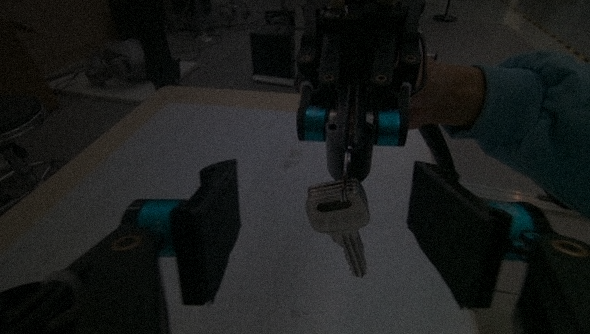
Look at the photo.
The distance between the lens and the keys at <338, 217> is 115mm.
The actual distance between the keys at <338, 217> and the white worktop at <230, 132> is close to 442mm.
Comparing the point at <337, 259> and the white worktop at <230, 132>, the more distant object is the white worktop at <230, 132>.
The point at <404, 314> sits 287mm from the camera.
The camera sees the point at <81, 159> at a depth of 505mm.
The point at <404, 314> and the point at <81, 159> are 535mm apart.
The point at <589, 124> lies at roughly 232mm from the camera.
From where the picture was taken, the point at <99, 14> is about 2618mm away.
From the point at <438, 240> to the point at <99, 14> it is 3364mm.
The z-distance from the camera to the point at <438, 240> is 84mm.
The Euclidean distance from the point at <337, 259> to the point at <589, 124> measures 247mm.
